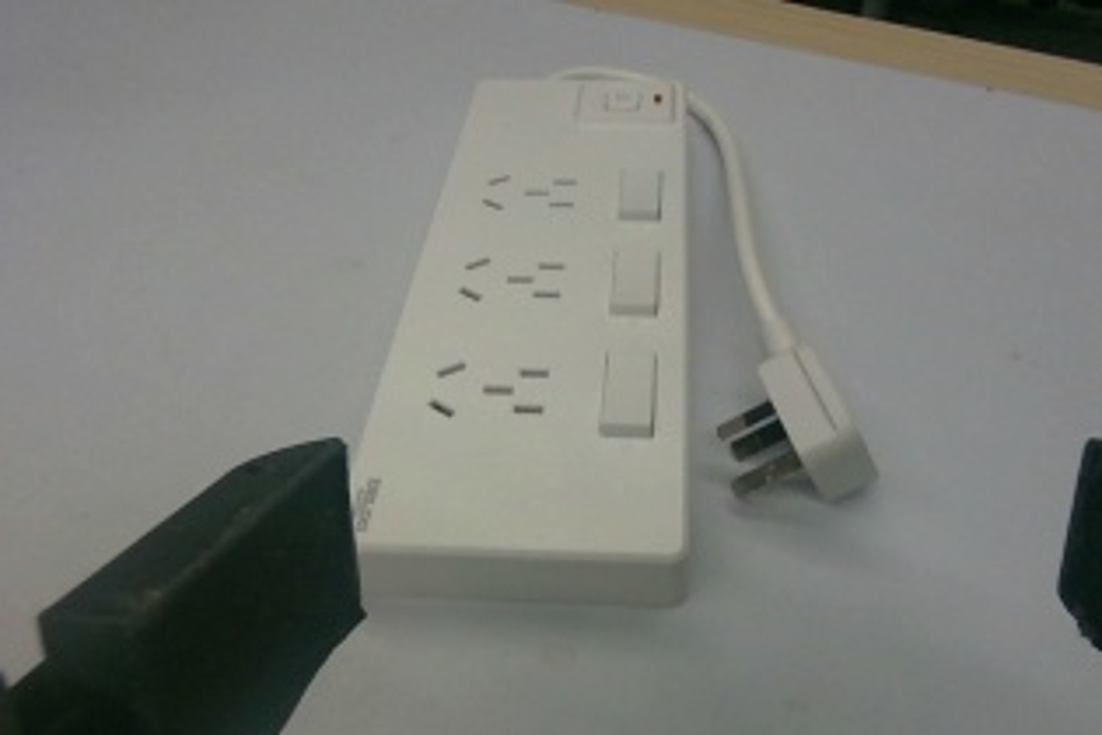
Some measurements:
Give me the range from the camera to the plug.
Depth: 19.3cm.
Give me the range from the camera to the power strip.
Depth: 19.4cm.
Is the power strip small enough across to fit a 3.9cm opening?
no
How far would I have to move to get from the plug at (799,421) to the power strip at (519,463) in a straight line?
approx 7.2cm
